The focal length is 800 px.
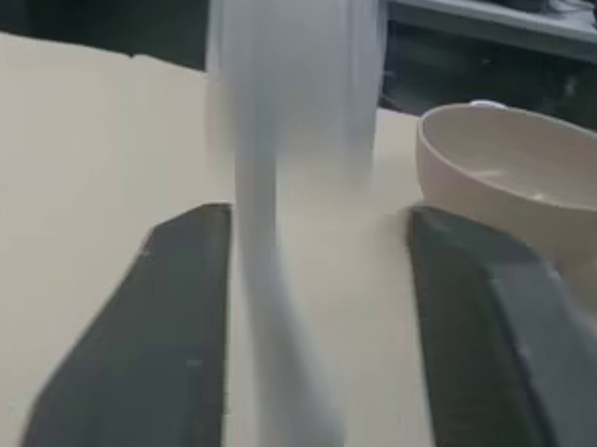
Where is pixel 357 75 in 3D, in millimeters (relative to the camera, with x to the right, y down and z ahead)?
(9, -22, 119)

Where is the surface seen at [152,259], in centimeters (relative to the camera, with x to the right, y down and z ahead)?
(-1.5, 0.4, 8.0)

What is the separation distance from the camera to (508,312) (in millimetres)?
72

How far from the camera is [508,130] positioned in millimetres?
528

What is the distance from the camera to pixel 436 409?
0.086 m

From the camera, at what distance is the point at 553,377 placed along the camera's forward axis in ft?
0.216

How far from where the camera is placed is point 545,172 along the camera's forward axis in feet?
1.705

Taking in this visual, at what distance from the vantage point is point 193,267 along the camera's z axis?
79mm

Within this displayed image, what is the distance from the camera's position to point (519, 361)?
68mm

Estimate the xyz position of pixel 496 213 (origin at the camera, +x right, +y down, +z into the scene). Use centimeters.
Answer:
(10.7, -0.6, 43.8)

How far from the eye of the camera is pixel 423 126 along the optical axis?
1.592ft

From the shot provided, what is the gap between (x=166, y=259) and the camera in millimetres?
80
